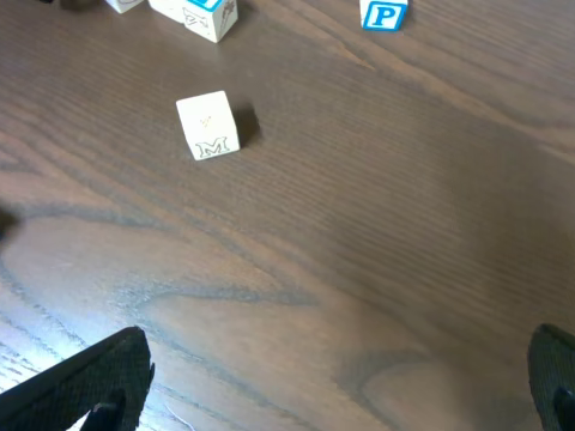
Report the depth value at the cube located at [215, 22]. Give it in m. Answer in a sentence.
The camera sees the cube located at [215, 22] at a depth of 0.269 m.

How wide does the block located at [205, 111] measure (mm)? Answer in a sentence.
The block located at [205, 111] is approximately 30 mm in width.

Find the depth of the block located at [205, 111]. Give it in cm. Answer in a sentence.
The block located at [205, 111] has a depth from the camera of 23.9 cm.

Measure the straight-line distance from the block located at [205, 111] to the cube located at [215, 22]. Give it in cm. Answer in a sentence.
The direct distance between the block located at [205, 111] and the cube located at [215, 22] works out to 7.7 cm.

